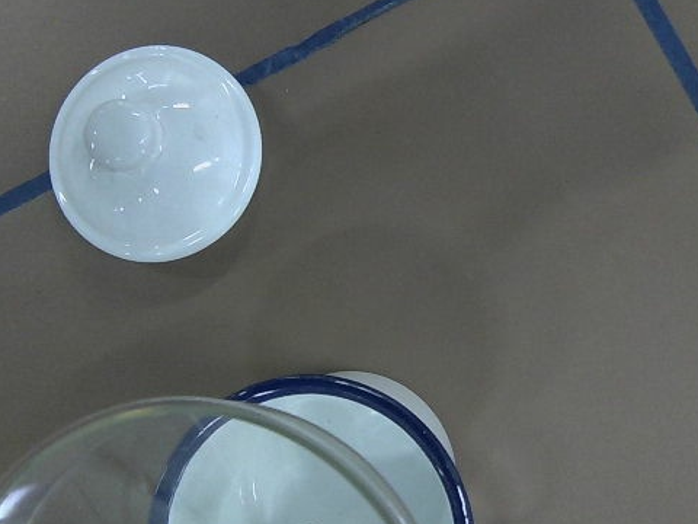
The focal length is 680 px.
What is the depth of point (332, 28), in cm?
33.7
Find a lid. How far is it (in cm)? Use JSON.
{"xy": [154, 139], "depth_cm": 31.5}
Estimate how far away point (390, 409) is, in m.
0.244
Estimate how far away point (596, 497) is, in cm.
30.6
